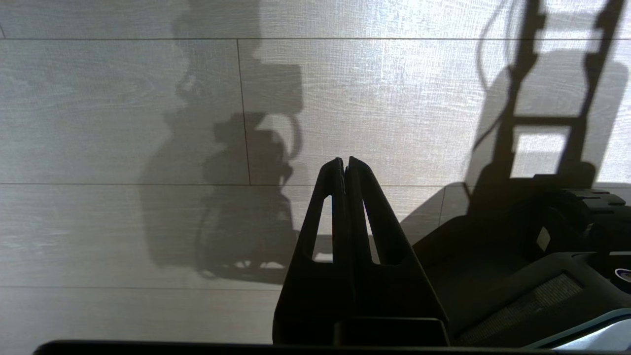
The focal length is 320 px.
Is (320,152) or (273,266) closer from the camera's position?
(320,152)

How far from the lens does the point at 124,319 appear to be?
0.575m

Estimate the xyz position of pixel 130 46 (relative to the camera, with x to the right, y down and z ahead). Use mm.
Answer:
(-226, -163, 390)

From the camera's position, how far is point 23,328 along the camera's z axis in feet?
1.947

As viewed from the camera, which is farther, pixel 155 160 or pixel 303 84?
pixel 155 160

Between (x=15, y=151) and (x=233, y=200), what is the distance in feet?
1.026

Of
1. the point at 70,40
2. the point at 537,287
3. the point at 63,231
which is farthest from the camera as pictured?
the point at 63,231

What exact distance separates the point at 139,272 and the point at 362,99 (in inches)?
17.73

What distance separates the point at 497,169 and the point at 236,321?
0.488m

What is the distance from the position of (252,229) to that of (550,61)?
44.8 centimetres

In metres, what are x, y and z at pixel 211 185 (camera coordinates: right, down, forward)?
(-0.151, 0.007, 0.461)

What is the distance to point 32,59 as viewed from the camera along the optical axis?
15.75 inches

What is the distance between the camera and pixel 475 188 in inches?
17.94

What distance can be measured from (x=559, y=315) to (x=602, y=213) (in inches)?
6.85

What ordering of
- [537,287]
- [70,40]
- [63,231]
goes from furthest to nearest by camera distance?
1. [63,231]
2. [70,40]
3. [537,287]

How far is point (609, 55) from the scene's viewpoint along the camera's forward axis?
0.381 meters

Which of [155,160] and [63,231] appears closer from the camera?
[155,160]

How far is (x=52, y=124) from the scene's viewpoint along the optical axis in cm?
43.4

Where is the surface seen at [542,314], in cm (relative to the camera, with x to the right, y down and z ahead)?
(19.0, 11.3, 27.0)

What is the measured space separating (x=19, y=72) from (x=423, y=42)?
0.505 m

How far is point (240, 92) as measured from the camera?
16.09 inches

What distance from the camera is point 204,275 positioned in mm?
527

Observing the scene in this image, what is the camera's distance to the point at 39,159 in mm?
455
